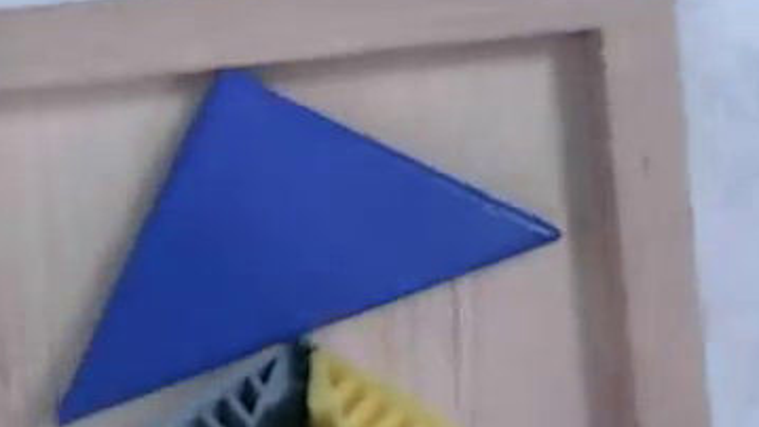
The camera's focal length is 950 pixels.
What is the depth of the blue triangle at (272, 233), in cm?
12.2
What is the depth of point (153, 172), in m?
0.127
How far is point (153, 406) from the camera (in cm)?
12.8
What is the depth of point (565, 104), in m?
0.126
